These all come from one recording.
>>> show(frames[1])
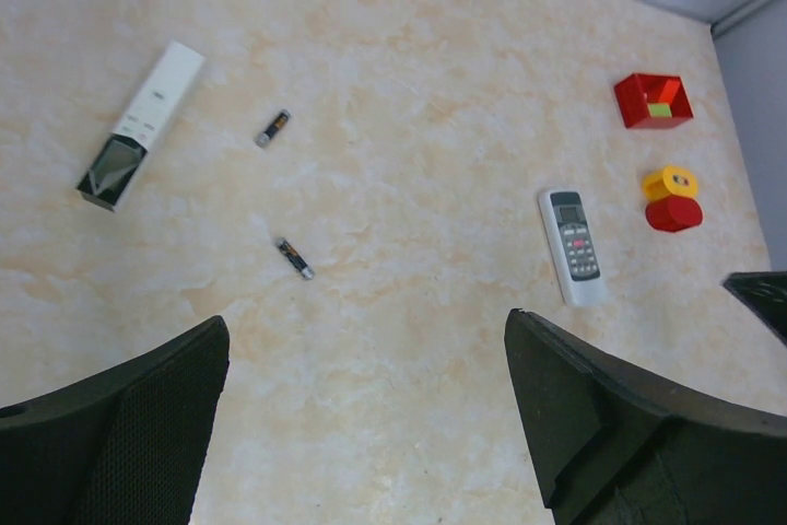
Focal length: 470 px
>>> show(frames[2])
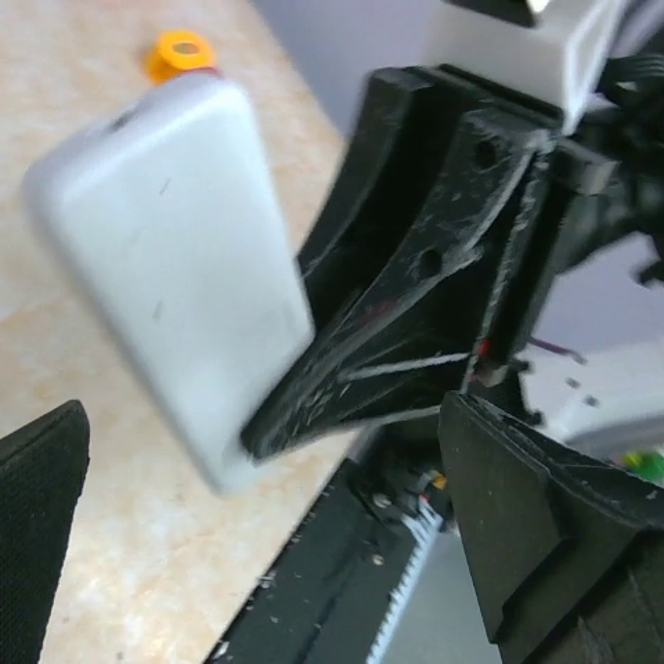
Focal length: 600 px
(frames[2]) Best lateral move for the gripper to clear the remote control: right.
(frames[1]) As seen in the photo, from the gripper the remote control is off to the right.
